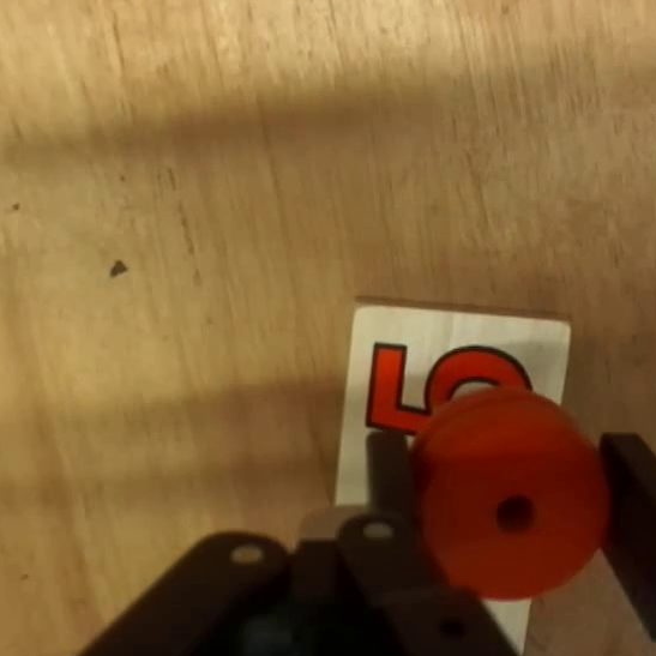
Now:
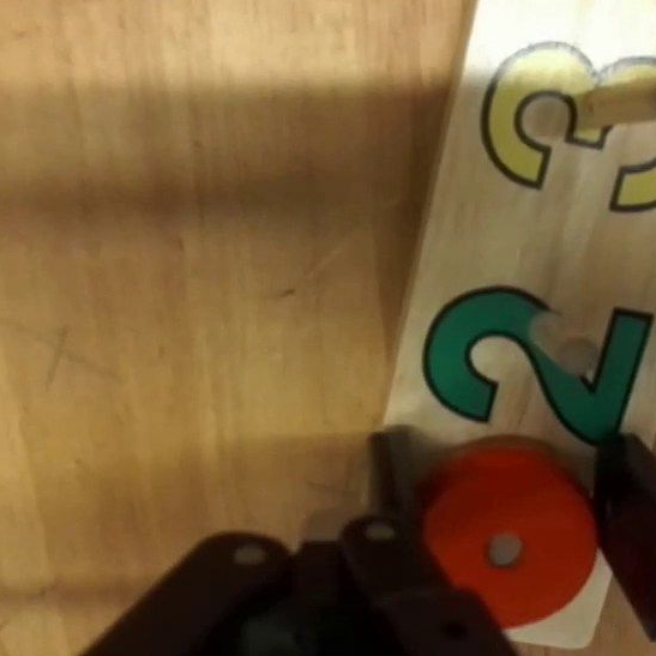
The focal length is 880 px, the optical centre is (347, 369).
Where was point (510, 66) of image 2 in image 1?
out of view
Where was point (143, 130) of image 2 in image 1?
out of view
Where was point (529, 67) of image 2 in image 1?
out of view
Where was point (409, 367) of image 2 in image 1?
out of view
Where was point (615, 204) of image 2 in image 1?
out of view
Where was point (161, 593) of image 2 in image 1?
on the gripper
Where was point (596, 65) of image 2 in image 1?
out of view
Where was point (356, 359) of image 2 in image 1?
out of view
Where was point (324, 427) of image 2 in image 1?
out of view
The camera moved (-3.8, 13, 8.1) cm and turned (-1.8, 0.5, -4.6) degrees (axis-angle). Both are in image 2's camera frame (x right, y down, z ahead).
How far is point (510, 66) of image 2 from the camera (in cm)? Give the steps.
Same point in image 1: out of view, so can't triangulate
Depth ≈ 16.1 cm
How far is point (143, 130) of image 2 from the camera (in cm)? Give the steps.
Same point in image 1: out of view, so can't triangulate
Depth ≈ 16.6 cm
